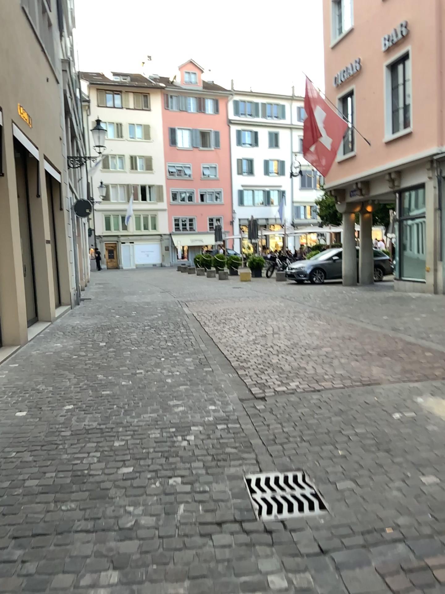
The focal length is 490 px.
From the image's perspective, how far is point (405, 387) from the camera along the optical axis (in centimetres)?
450

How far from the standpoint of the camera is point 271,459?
10.5ft

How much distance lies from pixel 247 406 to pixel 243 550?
2.09 m

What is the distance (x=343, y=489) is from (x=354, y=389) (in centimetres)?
189

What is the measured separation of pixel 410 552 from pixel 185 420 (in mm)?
2142

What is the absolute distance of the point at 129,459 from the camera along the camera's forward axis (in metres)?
3.21

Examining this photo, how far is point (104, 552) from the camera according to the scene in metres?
2.19

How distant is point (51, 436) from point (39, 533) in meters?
1.36

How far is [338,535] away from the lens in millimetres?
2311

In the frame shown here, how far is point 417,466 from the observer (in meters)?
2.96

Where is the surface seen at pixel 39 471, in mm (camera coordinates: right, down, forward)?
(-1118, 1107, 3033)

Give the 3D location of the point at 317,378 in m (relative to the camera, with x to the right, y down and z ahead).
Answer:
(0.96, 0.88, 4.95)

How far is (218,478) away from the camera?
9.69ft

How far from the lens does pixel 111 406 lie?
4332 mm

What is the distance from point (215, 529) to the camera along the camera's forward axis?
2.38m

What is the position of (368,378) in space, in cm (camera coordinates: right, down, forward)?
(144, 86, 485)
